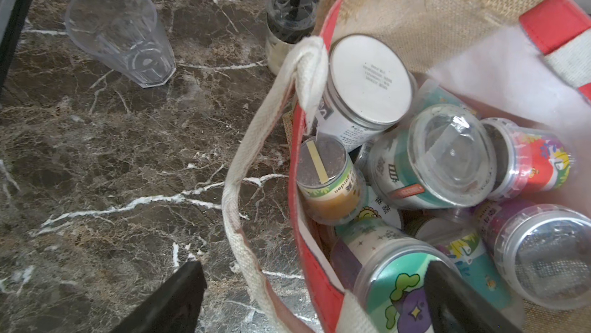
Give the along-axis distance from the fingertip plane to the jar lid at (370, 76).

~145 millimetres

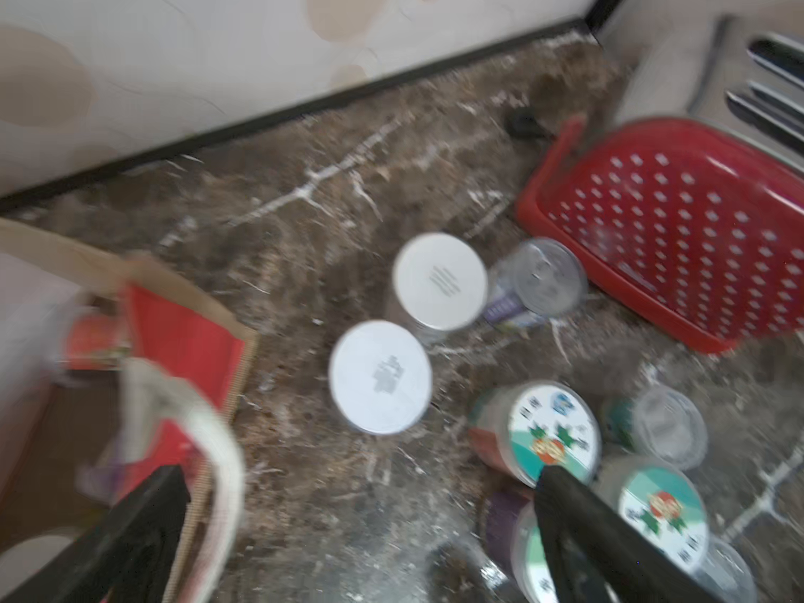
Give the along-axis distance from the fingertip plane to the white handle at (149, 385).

~51 millimetres

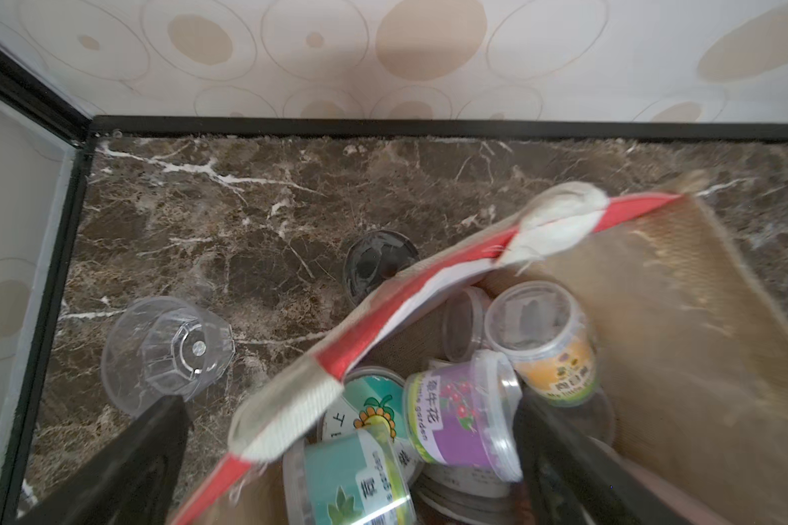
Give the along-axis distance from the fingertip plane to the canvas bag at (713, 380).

~50 millimetres

